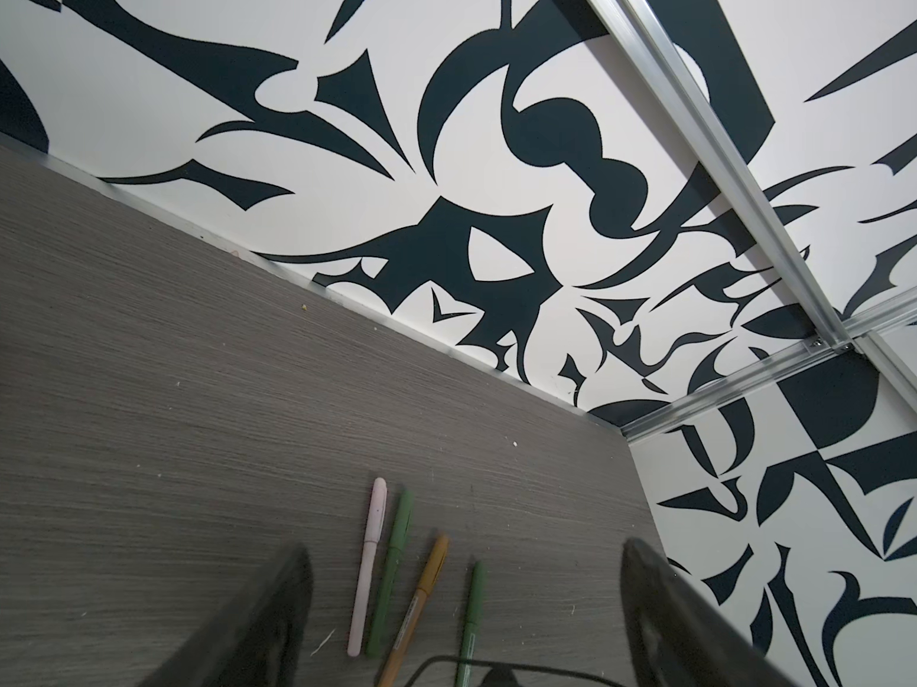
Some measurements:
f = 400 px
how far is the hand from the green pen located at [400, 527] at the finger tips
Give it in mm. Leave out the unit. 338
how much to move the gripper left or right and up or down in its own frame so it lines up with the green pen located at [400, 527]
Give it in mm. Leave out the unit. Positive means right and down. (-57, 252)
